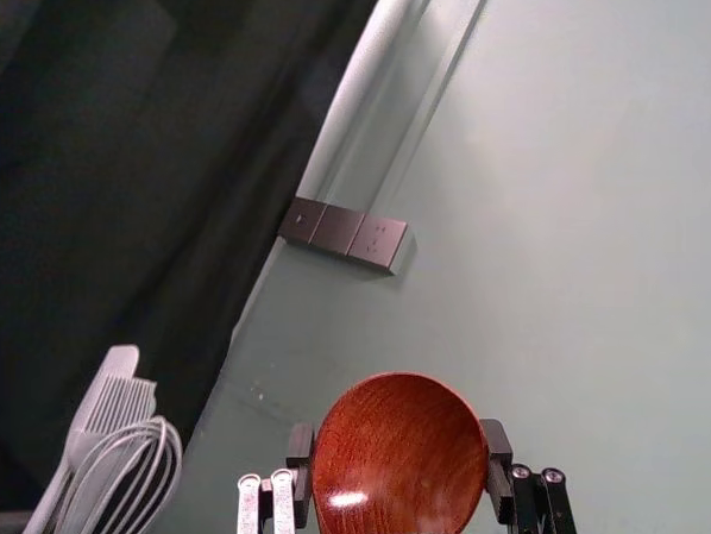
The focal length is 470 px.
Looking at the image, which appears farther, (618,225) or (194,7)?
(194,7)

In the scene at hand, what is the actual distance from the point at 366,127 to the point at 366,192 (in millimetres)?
152

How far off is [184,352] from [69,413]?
0.660ft

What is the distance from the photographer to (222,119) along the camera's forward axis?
835 mm

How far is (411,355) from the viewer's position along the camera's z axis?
759 mm

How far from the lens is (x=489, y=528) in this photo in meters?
0.625

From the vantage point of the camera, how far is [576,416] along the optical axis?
0.627m

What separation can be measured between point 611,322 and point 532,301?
0.111m

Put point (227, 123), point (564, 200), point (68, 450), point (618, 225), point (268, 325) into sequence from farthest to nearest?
1. point (268, 325)
2. point (227, 123)
3. point (564, 200)
4. point (618, 225)
5. point (68, 450)

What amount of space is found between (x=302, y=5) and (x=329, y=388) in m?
0.713

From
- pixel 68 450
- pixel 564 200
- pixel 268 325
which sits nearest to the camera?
pixel 68 450

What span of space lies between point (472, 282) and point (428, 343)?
0.121m

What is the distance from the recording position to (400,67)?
3.216 feet

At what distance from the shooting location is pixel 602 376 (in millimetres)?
629

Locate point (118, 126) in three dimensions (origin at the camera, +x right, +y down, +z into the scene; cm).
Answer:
(-37.0, -21.9, 73.2)

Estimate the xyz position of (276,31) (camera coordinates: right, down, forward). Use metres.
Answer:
(-0.145, -0.435, 0.862)

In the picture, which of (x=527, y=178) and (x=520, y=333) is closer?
(x=520, y=333)

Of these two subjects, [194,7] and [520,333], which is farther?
[194,7]

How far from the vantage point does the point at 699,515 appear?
21.13 inches

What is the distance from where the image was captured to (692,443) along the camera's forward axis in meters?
0.562

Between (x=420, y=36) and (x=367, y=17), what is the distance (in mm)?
121

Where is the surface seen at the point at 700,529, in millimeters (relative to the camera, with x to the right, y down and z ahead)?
(401, 306, 533)

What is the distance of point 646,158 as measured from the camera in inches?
27.39
